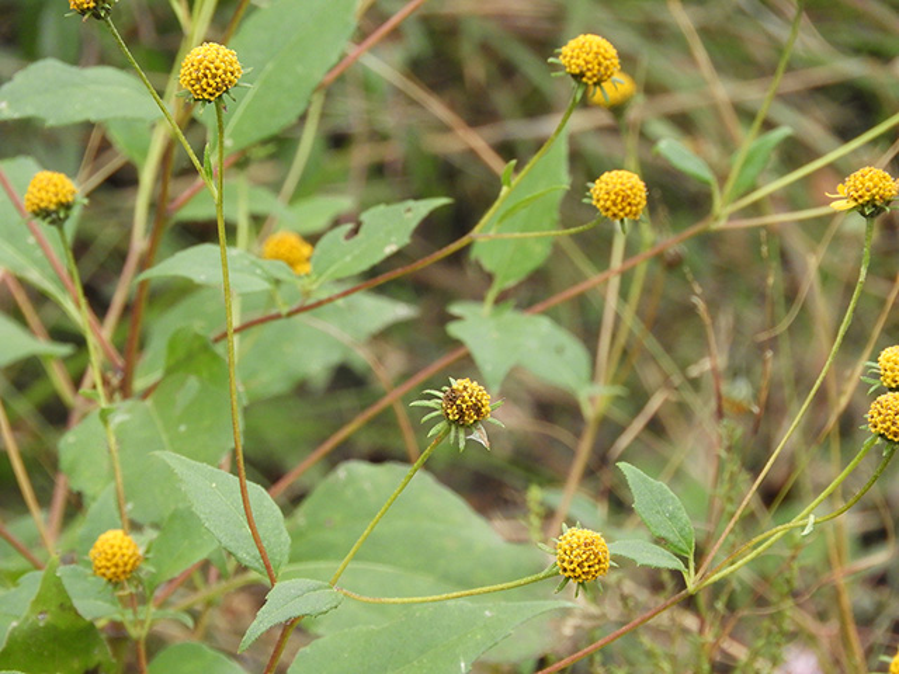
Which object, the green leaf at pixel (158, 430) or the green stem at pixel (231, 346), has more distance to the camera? The green leaf
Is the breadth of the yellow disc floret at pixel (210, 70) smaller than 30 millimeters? Yes
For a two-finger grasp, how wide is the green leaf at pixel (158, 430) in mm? 25 millimeters
